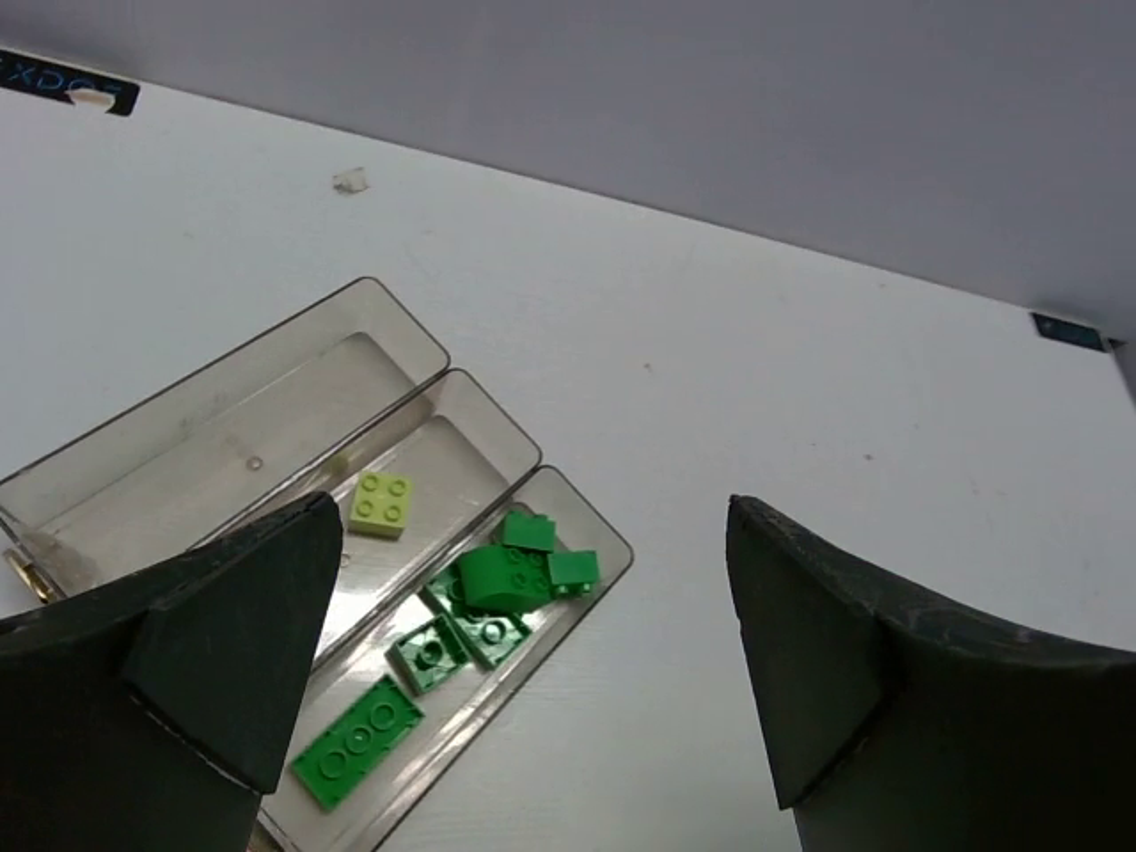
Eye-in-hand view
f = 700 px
(1) Report the vector from the camera to the small white scrap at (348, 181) as three numbers in metres, with axes x right, y up, z backward.
Solution: (-0.156, 0.189, -0.524)
